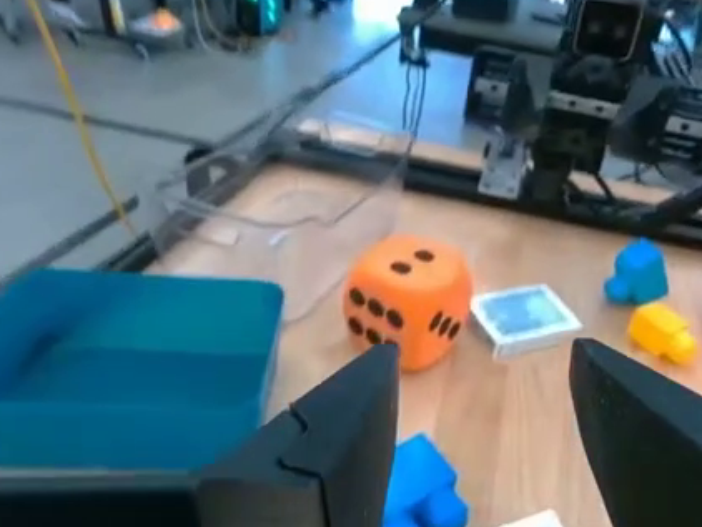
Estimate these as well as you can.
The gripper must shift which way to line up with the blue box located at (107,368), left or right? Answer: The answer is left.
Give me the side offset to the orange die located at (406,293), measured from the fingertips. Answer: My estimate is 29 millimetres to the left.
How far forward, along the gripper's axis, is the orange die located at (406,293) from the tips of the jaws? Answer: Roughly 267 millimetres ahead of the tips.
Suppose you drive the end effector forward by 200 millimetres. Would you still come up short of the blue box located at (107,368)? Yes or no? Answer: Yes
From the camera's perspective on the wrist, up or down to point at the blue box located at (107,368)? Answer: Down, toward the blue box located at (107,368).
